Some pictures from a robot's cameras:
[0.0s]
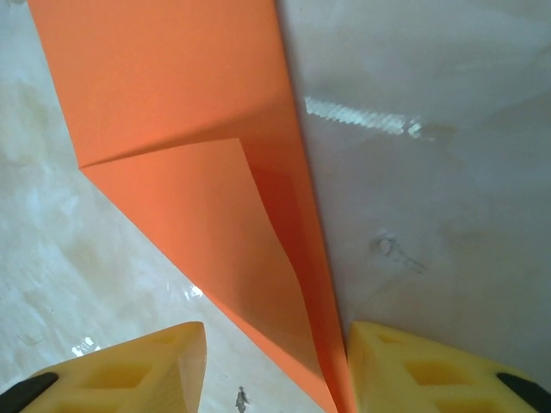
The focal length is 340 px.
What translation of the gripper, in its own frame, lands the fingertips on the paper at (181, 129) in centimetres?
left by 3.0 centimetres, up by 4.9 centimetres, forward by 3.6 centimetres
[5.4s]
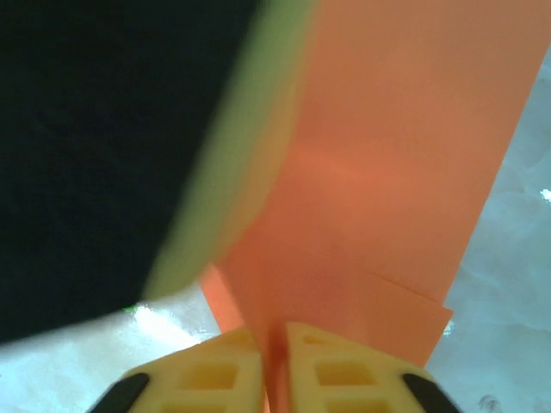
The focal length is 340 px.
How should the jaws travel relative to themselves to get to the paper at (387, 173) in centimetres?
right by 3.3 centimetres, up by 3.8 centimetres, forward by 2.8 centimetres
